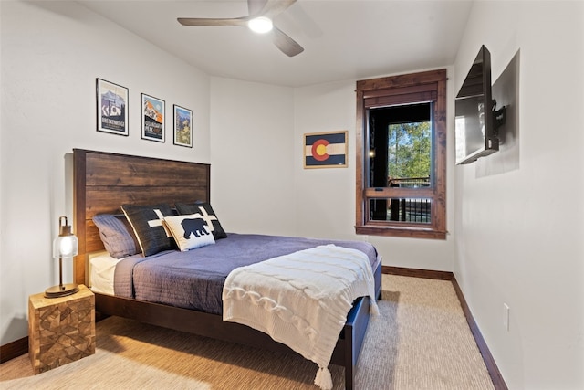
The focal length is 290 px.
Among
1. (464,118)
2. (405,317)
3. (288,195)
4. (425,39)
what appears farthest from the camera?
(288,195)

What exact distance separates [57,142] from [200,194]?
66.6 inches

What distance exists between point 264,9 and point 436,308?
3.03 meters

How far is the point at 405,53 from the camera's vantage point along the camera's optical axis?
135 inches

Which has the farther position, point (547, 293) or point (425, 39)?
point (425, 39)

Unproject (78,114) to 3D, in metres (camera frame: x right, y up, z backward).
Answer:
(-1.85, 0.70, -2.51)

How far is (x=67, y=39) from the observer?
243cm

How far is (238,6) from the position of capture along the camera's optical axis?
100 inches

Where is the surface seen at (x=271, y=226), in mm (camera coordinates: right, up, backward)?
(-320, -498, -4527)

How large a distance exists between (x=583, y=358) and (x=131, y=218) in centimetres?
289

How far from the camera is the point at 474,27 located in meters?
2.50

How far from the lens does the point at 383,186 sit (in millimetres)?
4270

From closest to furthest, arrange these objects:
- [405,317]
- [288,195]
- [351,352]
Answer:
[351,352] < [405,317] < [288,195]

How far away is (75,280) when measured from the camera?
96.2 inches

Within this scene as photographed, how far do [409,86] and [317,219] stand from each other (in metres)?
2.30

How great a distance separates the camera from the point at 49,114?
2.30m

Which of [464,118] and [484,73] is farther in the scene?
[464,118]

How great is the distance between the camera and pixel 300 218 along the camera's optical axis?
4652 millimetres

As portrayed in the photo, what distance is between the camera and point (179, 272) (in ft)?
6.75

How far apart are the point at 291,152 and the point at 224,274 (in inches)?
118

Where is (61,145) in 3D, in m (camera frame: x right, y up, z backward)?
(-1.90, 0.41, -2.39)

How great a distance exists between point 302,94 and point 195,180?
2.15 m

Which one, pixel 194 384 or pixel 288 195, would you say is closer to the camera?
pixel 194 384
